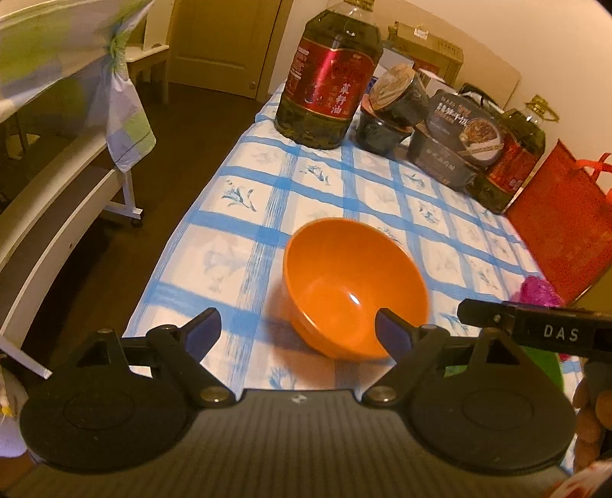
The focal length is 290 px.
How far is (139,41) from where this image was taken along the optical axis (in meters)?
0.982

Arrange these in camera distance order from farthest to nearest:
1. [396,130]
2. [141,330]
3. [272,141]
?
1. [396,130]
2. [272,141]
3. [141,330]

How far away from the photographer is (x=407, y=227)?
450mm

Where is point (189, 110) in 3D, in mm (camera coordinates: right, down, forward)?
(-636, -767, 1458)

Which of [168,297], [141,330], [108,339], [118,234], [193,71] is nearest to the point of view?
[108,339]

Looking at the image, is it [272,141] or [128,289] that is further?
[128,289]

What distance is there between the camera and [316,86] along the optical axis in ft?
1.525

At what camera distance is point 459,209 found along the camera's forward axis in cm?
56.6

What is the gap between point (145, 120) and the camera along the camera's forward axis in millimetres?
633

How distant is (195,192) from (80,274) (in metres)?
0.542

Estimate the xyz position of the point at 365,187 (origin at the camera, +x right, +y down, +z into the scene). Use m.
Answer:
(0.121, -0.098, 0.494)

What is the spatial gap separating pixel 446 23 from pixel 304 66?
1.476m

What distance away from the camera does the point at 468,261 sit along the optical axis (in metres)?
0.448

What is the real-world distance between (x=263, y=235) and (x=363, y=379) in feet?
0.671

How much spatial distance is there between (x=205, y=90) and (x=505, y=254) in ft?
6.398

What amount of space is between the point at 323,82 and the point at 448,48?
1.289 m

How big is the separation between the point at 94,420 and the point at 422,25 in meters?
1.902

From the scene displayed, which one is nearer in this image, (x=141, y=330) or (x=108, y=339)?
(x=108, y=339)

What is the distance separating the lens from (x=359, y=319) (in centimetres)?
30.1

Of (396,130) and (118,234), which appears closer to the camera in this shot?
(396,130)

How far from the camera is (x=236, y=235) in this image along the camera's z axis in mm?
336

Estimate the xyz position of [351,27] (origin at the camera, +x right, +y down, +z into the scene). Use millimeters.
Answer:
(92, -371, 383)

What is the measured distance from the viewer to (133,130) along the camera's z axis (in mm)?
611
